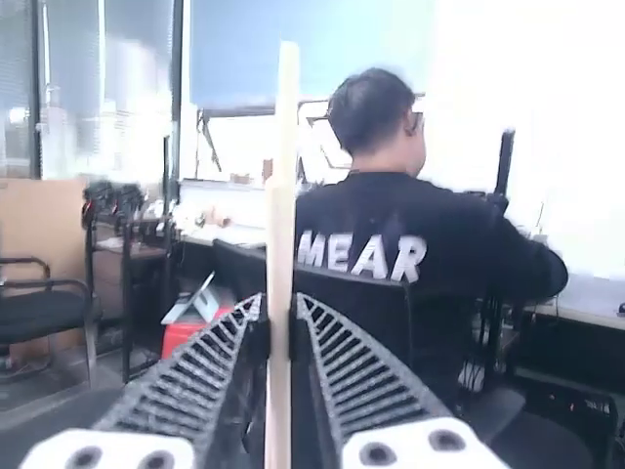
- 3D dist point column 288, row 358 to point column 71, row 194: 2.15 m
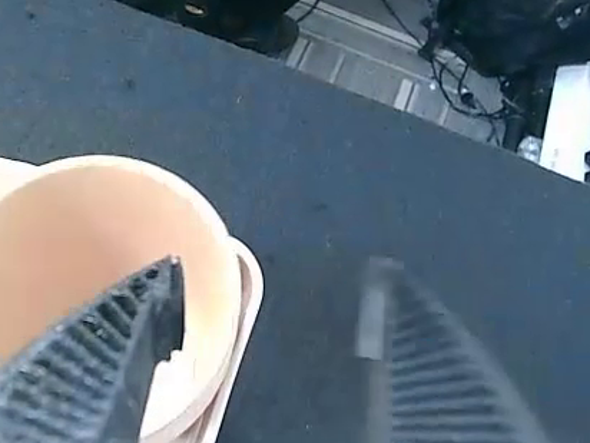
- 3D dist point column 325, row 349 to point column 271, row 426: 0.05 m
